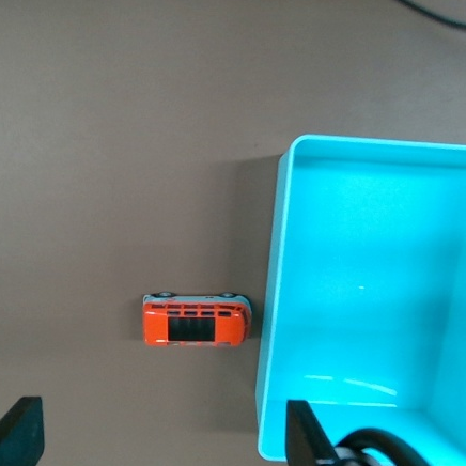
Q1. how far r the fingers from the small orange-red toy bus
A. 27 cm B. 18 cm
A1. A

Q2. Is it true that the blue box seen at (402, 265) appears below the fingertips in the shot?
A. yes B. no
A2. B

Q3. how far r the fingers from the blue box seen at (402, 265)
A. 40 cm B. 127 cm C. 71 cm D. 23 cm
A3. A

